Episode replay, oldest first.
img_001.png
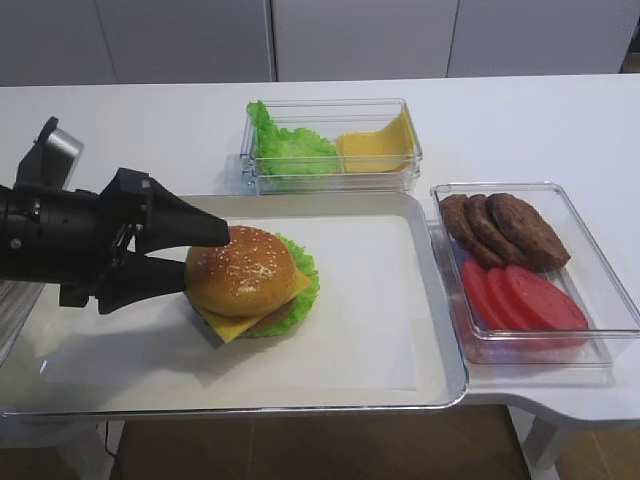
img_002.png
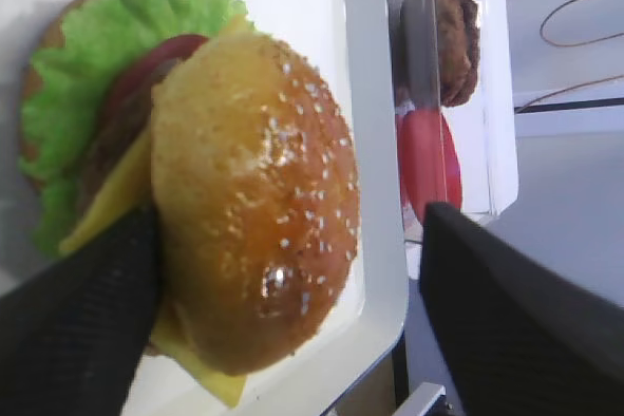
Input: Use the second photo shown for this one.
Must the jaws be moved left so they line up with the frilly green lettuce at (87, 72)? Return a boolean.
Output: True
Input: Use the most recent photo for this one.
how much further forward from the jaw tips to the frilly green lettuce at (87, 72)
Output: Approx. 0.032 meters
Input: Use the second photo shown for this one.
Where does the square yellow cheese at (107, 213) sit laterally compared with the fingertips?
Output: 0.040 meters left
